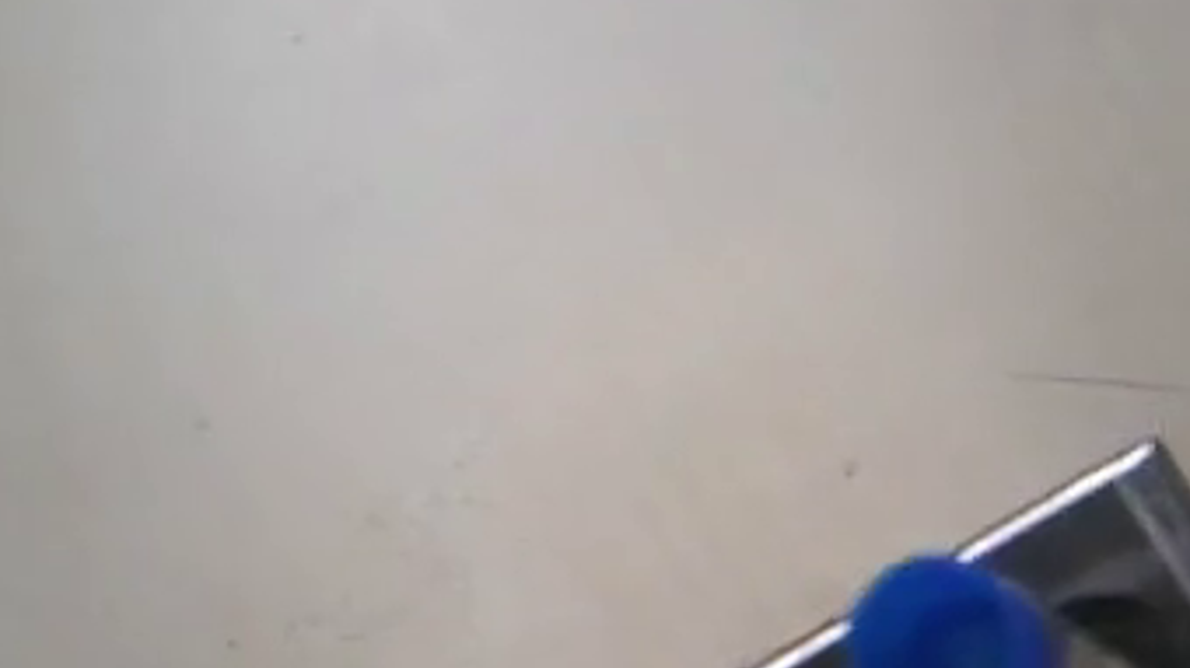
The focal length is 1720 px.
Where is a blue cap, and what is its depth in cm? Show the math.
Position in the image: (953, 648)
Endpoints: (848, 650), (1055, 650)
Size in the image = 1055 - 848 = 207 px
Actual size ~ 1.3 cm
Distance from the camera = focal length * actual size / size in the image = 1720 * 1.3 / 207 = 10.8 cm
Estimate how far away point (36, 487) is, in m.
0.258
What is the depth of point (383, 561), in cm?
24.7
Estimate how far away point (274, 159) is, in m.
0.261
